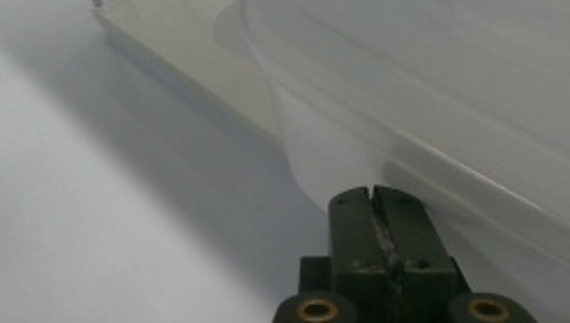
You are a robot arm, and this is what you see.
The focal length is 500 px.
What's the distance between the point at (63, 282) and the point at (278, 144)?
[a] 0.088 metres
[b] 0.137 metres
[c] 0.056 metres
[a] 0.088 metres

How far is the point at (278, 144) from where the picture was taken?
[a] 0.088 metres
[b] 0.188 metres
[b] 0.188 metres

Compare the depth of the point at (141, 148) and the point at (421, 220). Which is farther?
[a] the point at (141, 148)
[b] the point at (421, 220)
[a] the point at (141, 148)

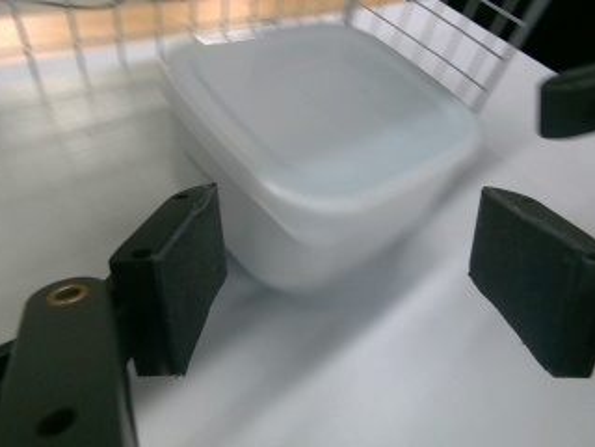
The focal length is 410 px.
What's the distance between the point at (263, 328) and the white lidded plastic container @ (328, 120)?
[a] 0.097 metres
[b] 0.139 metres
[a] 0.097 metres

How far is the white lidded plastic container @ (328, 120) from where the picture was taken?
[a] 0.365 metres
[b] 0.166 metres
[b] 0.166 metres

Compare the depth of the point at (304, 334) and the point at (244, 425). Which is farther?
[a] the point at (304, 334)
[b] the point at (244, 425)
[a] the point at (304, 334)

